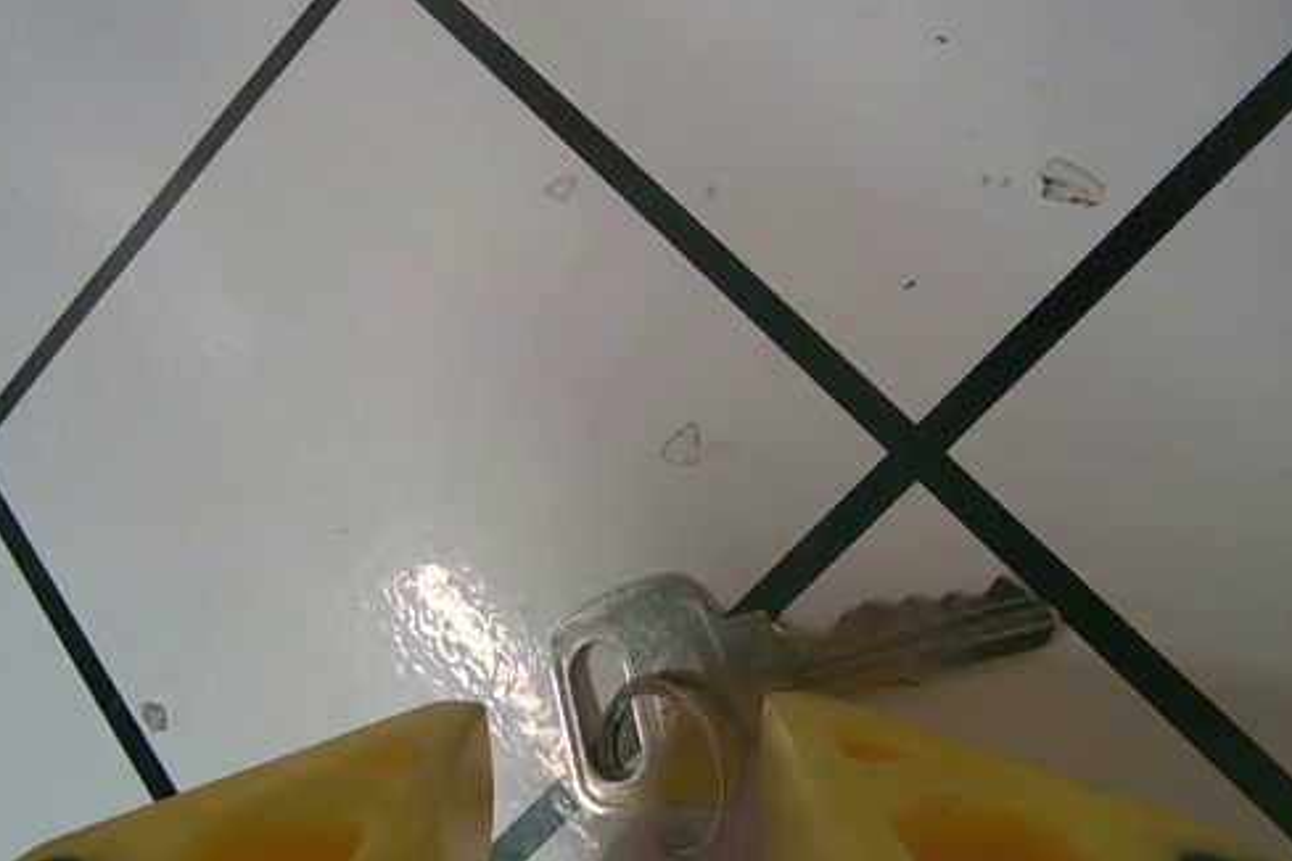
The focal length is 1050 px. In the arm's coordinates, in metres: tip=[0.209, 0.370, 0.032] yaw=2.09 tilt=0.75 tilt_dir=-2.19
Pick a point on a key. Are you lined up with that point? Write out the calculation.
Key: at (664, 627)
Going straight down, the gripper lands at: (693, 724)
Offset right in the image ≈ -0.003 m
Offset up in the image ≈ 0.010 m
Image right, in the arm's axes = (cos(yaw), sin(yaw)) = (cos(2.09), sin(2.09)) = (-0.496, 0.868)
Image up, in the arm's axes = (-sin(yaw), cos(yaw)) = (-0.868, -0.496)
Move = offset right · image right + offset up · image up = -0.003 · (-0.496, 0.868) + 0.010 · (-0.868, -0.496) = (-0.007, -0.008) m
Target = tip + move = (0.209, 0.370) + (-0.007, -0.008) = (0.202, 0.362) m
Length of the move = √((-0.007)² + (-0.008)²) = 0.011 m
Lined up (within 0.02 m)? 0.011 < 0.02, so yes
